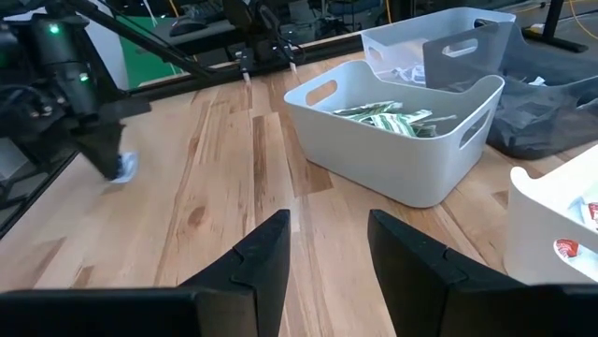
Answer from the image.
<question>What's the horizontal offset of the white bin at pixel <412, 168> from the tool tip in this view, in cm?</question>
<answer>Right 8.1 centimetres</answer>
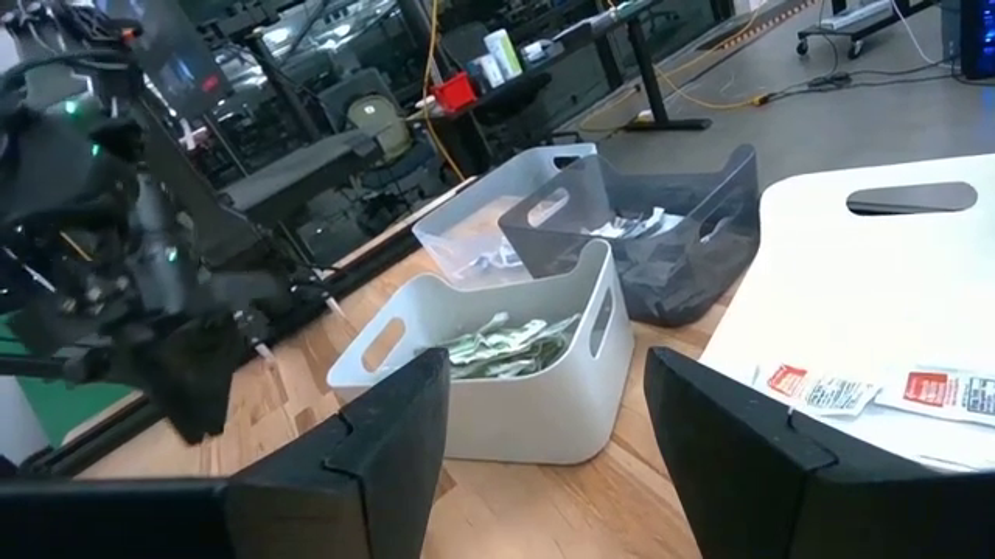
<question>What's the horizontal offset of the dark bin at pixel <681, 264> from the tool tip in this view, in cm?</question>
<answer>Right 11.7 centimetres</answer>
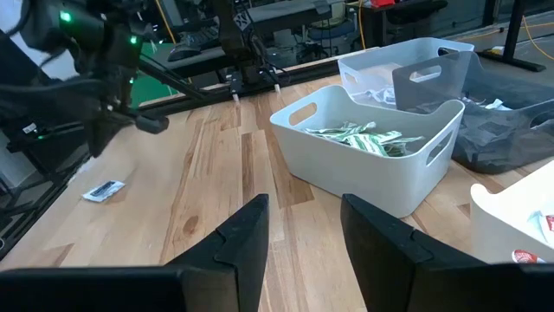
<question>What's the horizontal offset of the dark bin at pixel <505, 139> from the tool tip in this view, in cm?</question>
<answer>Right 23.8 centimetres</answer>
